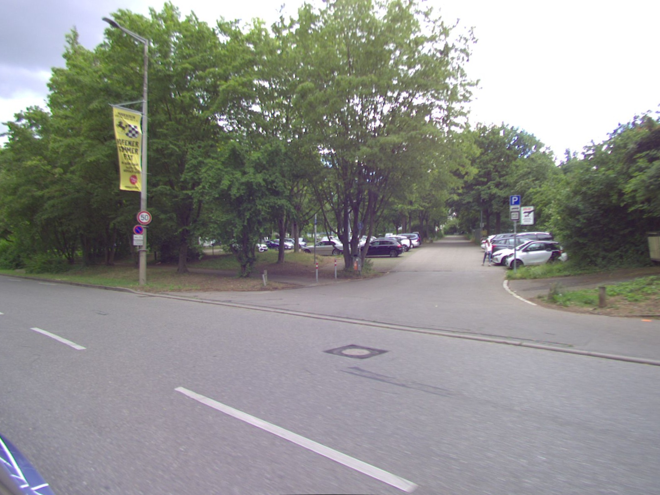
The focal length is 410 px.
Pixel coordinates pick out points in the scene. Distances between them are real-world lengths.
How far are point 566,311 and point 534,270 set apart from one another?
8241 mm

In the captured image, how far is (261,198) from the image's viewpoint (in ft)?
59.7

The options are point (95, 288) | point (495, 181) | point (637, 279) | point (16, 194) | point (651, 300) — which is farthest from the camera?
point (495, 181)

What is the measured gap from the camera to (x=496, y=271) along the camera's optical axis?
21689 mm

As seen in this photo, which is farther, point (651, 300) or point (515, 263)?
point (515, 263)

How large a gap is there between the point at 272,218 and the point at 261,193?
251 cm

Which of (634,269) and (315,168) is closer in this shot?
(634,269)

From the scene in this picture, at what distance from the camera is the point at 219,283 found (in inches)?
741

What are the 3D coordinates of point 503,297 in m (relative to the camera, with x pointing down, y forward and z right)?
(1.52, 12.75, 5.39)

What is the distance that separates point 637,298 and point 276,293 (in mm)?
11218

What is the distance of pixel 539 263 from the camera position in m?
18.0

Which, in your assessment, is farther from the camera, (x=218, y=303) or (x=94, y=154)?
(x=94, y=154)

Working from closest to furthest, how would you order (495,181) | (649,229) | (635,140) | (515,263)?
(635,140) → (649,229) → (515,263) → (495,181)

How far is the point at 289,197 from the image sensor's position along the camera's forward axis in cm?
2033

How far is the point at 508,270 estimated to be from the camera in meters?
21.9

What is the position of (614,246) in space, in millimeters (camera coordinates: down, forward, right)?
(-55, 16353, 11327)

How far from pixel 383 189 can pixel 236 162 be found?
6.83 metres

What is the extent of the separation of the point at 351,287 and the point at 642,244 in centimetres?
1133

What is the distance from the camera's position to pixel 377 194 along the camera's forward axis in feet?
72.2

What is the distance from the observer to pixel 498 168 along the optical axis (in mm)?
46176

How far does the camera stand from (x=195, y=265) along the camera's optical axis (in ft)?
110

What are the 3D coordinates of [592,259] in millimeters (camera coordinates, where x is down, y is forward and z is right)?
(489, 16917, 10845)

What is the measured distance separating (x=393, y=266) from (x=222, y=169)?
12505mm
